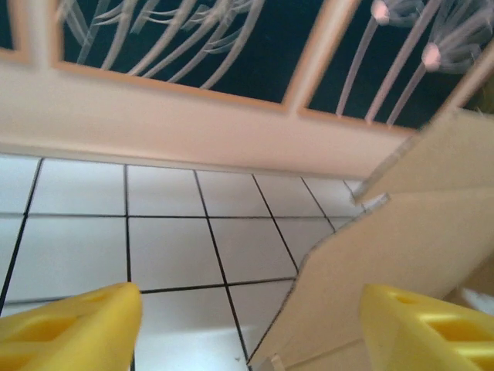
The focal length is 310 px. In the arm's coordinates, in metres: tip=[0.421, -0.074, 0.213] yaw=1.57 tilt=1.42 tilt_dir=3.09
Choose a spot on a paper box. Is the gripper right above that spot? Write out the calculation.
Paper box: pixel (401, 247)
Where the gripper would land: below the picture
Error right in the picture: about 0.115 m
Error up in the picture: about 0.082 m
Picture right, in the arm's axes = (cos(yaw), sin(yaw)) = (cos(1.57), sin(1.57)) = (0.001, 1.000)
Picture up, in the arm's axes = (-sin(yaw), cos(yaw)) = (-1.000, 0.001)
Move = error right * picture right + error up * picture up = 0.115 * (0.001, 1.000) + 0.082 * (-1.000, 0.001) = (-0.082, 0.115) m
Target = tip + move = (0.421, -0.074) + (-0.082, 0.115) = (0.339, 0.041) m
Length of the move = sqrt((-0.082)^2 + 0.115^2) = 0.141 m
Lined up (within 0.02 m)? 0.141 >= 0.02, so no
